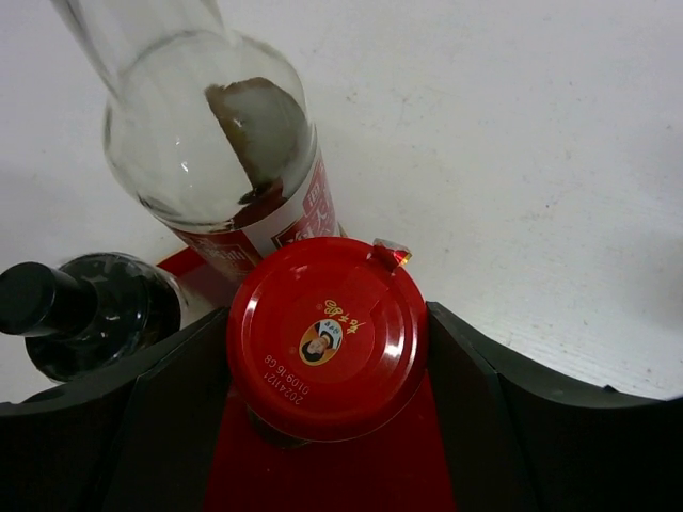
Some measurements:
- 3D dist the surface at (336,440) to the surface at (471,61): 32.7 cm
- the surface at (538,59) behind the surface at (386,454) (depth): 9.2 cm
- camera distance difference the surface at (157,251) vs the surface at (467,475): 20.8 cm
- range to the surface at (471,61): 34.0 cm
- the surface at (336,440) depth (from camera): 11.5 cm
